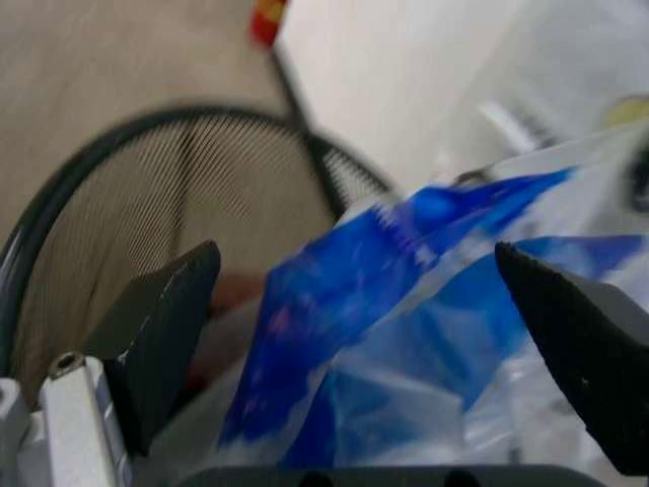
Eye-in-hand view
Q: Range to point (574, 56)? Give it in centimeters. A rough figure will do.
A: About 30 centimeters from the camera.
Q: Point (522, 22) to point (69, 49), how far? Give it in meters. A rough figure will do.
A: Roughly 0.76 meters in a straight line.
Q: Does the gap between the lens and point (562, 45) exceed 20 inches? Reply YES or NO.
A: NO.
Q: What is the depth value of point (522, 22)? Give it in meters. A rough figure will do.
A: Depth: 0.33 meters.
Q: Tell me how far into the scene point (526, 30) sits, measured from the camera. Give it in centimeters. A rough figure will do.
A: 33 centimeters from the camera.
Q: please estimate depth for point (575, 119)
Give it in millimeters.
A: Roughly 298 millimeters.
